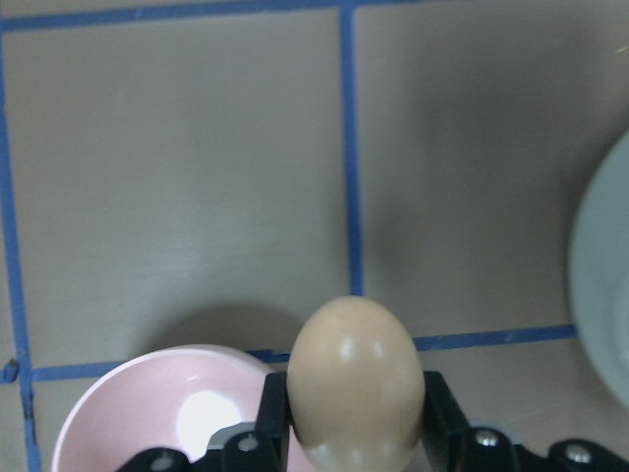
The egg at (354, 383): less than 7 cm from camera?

Nope

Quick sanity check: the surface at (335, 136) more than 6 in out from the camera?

Yep

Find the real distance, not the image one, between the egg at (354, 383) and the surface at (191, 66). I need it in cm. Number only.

25.7

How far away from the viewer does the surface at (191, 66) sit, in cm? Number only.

31.0

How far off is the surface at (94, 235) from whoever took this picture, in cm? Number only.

31.7

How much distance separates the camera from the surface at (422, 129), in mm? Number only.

315

